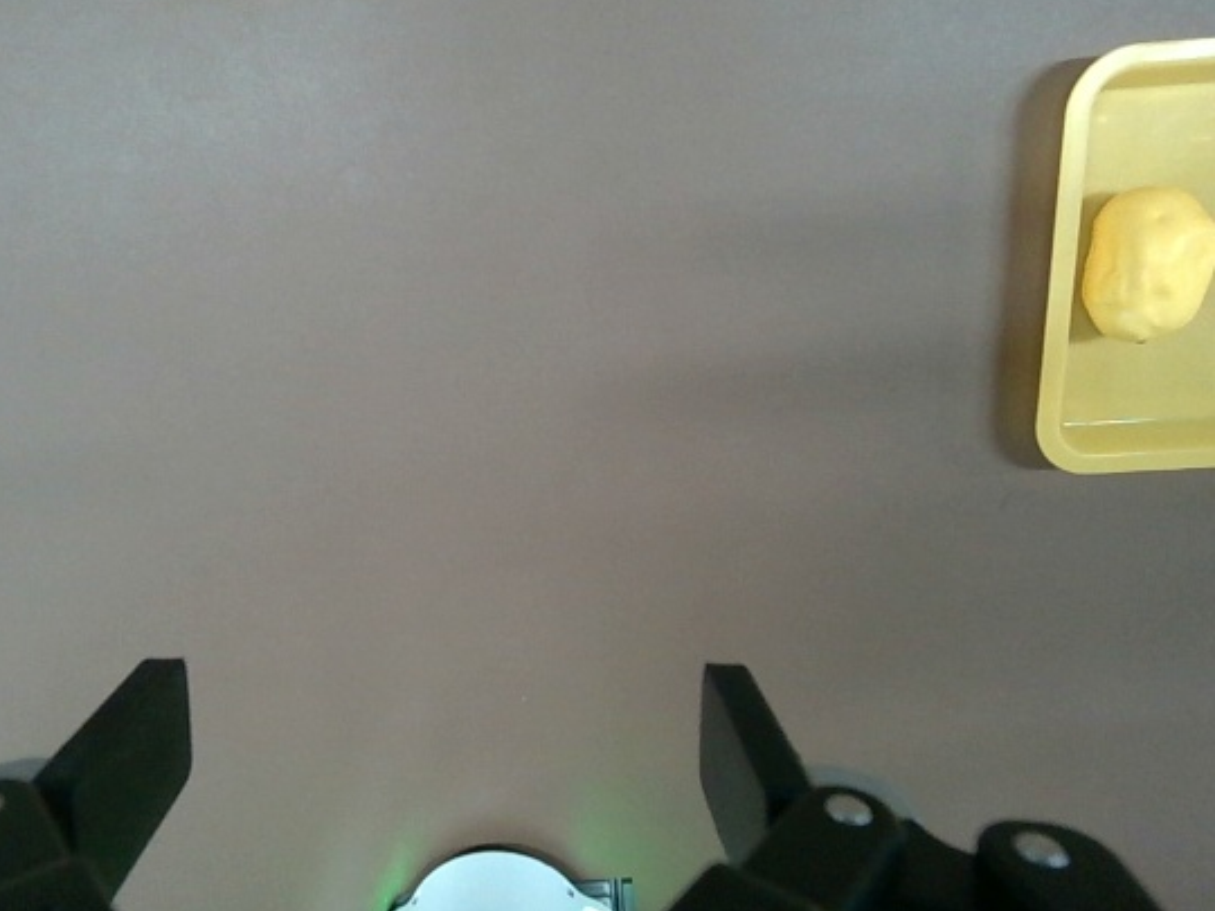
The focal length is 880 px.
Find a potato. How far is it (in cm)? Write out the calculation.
Pixel: (1146, 266)
Edges: (1147, 187), (1147, 340)
Apparent span = 340 − 187 = 153 px
Physical span ≈ 9.0 cm
Distance = focal length × physical span / apparent span = 880 × 9.0 / 153 = 51.8 cm
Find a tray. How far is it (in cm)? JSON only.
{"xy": [1058, 435], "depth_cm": 56.0}
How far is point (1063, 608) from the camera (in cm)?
60.9
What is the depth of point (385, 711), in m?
0.661
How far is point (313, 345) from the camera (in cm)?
58.9
